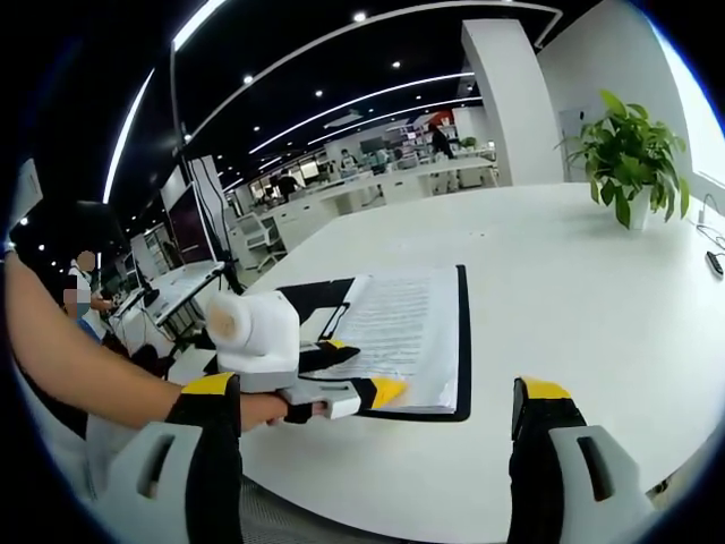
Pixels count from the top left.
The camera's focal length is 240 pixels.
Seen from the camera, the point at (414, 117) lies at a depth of 5354 millimetres.
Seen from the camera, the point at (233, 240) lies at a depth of 3193 millimetres.
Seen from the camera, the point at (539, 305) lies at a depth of 289 millimetres.
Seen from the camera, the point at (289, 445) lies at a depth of 214 millimetres.
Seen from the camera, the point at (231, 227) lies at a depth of 3197 millimetres.
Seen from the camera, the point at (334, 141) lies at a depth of 5524 millimetres.
